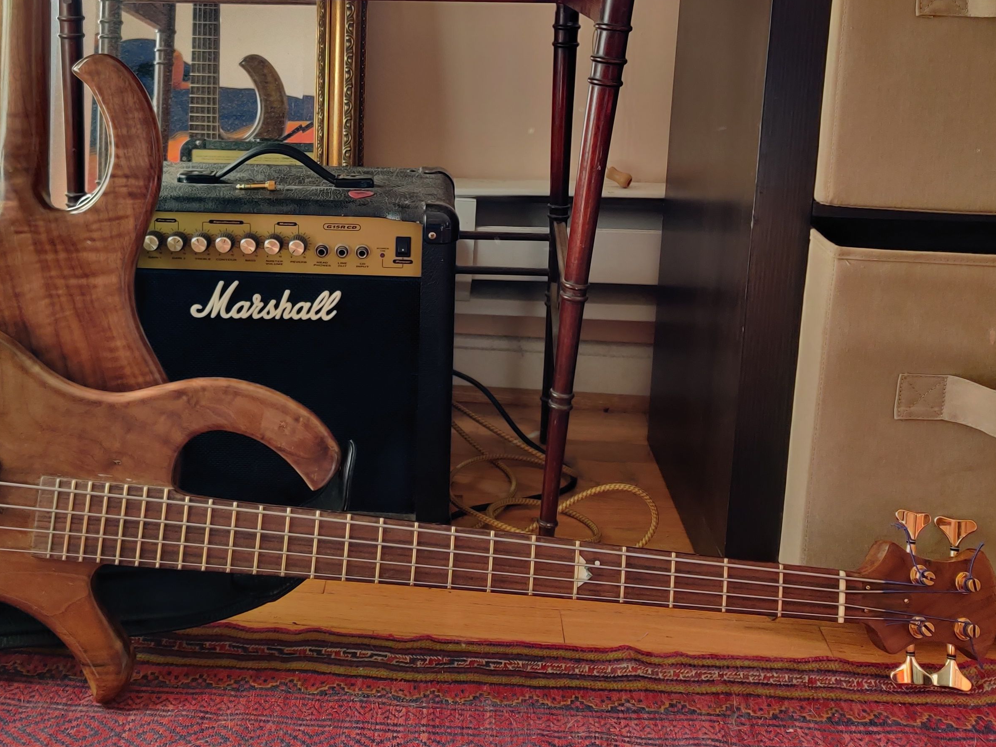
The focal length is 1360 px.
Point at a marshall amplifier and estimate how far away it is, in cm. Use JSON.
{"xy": [312, 319], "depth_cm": 138.8}
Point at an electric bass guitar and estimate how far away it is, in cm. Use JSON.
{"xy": [91, 491], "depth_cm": 117.6}
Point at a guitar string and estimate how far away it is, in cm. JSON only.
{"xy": [292, 574], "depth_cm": 117.9}
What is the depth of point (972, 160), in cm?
123.9
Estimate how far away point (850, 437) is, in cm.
126.6
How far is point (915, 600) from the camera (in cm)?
115.2
